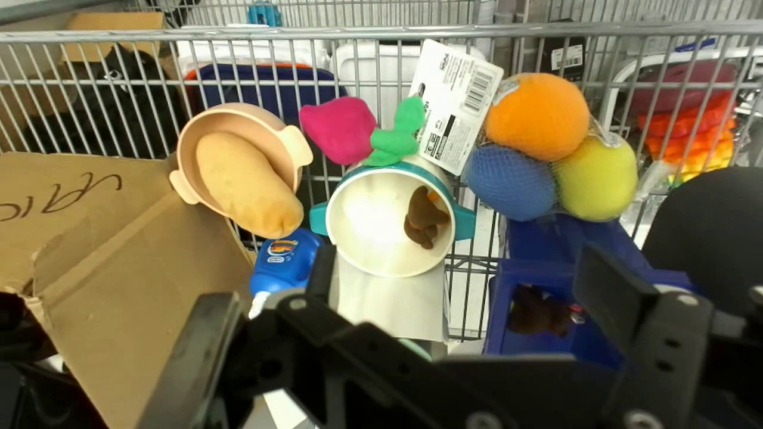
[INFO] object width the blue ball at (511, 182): 2.2 inches
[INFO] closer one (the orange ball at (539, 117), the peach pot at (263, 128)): The orange ball
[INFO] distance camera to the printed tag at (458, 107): 15.0 inches
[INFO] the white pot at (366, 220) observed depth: 18.5 inches
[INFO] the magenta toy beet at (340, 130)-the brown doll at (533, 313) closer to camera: The magenta toy beet
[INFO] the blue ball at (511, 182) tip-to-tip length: 3.3 inches
